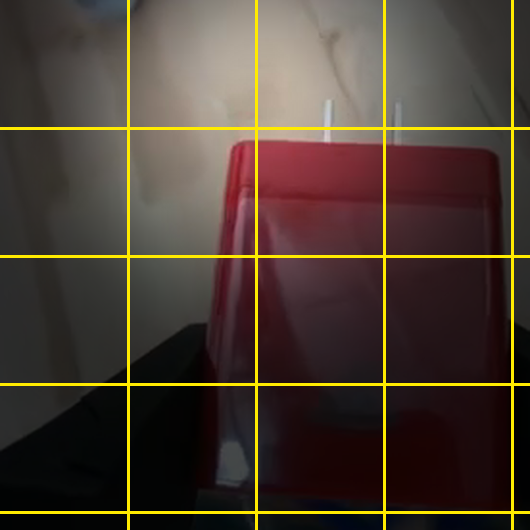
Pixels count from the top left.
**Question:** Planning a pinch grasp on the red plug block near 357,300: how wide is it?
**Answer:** 0.043m

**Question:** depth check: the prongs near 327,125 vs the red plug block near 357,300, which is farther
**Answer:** the prongs

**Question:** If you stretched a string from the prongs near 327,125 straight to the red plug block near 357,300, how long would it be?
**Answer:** 0.143m

